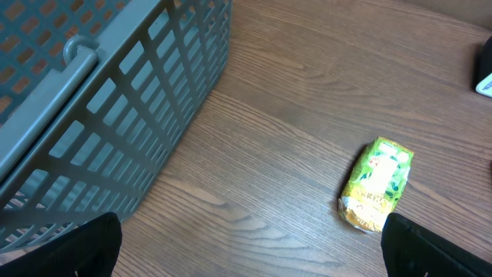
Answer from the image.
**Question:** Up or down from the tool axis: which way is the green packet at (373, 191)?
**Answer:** down

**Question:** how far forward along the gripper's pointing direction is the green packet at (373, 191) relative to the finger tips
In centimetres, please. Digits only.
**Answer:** 20.9

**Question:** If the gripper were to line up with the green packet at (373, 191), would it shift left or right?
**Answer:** right

